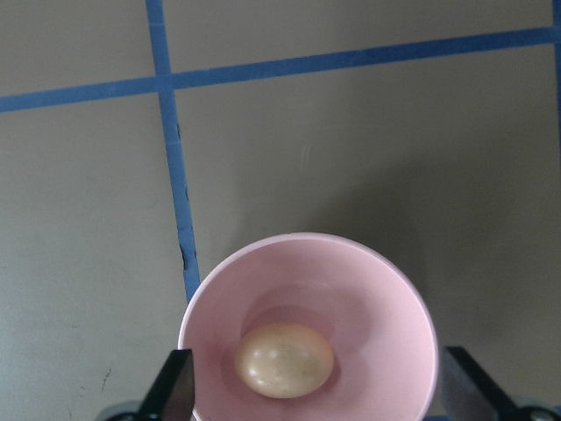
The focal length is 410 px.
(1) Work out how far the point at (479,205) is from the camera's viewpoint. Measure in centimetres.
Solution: About 25.1 centimetres.
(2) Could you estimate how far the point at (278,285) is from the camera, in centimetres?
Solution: About 25.2 centimetres.
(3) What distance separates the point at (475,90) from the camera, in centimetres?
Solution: About 24.4 centimetres.
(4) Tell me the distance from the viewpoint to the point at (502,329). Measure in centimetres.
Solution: About 26.0 centimetres.
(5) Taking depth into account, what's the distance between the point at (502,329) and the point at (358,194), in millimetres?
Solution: About 128 millimetres.
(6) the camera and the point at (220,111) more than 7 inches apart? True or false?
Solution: True.
